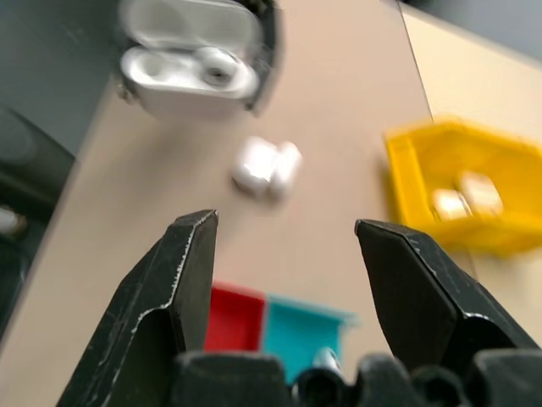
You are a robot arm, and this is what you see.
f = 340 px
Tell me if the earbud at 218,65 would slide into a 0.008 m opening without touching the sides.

no

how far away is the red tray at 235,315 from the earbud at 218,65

16.6 cm

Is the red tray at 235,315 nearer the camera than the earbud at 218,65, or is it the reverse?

the earbud

